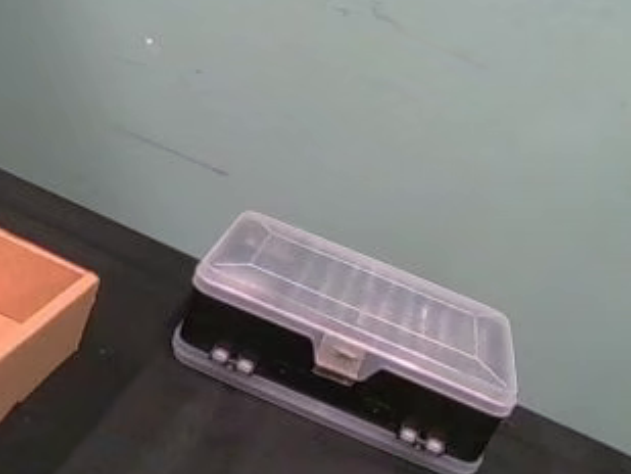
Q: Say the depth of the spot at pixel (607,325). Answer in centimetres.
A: Approx. 71.2 cm.
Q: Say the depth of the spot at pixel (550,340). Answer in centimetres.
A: Approx. 73.0 cm.
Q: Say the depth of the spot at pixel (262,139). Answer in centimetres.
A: Approx. 72.9 cm.
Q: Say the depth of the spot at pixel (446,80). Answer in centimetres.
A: Approx. 67.4 cm.
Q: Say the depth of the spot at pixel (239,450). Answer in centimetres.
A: Approx. 34.1 cm.
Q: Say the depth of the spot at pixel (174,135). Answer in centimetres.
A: Approx. 74.8 cm.
